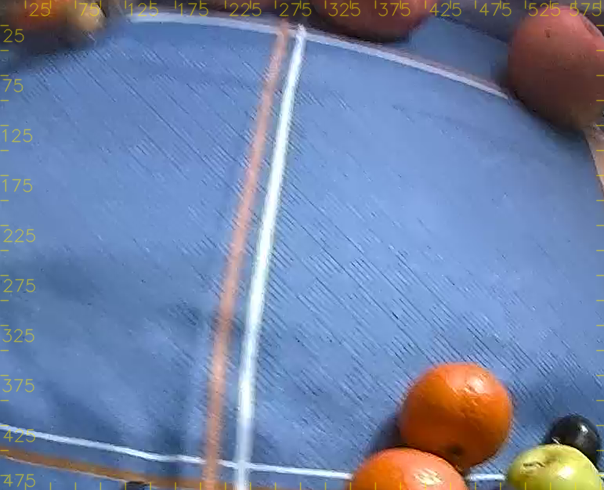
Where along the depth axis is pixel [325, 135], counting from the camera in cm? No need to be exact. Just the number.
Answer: 22
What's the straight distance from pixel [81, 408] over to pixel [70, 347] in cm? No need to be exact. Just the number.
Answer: 2
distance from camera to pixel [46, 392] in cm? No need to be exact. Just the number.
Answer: 13
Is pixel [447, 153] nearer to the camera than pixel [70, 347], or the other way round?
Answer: pixel [70, 347]
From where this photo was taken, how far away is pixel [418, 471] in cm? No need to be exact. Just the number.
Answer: 12
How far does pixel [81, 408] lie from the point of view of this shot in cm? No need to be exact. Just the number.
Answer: 13
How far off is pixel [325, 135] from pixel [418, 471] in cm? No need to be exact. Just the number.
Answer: 15
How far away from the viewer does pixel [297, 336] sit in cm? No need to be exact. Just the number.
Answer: 16
